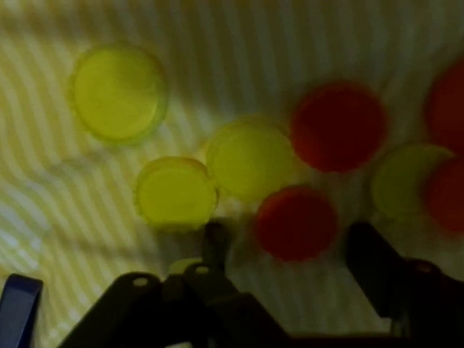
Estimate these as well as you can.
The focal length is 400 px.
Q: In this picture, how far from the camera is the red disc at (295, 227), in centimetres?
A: 14.9 centimetres, roughly.
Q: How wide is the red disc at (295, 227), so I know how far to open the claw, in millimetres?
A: Around 30 millimetres, I'd say.
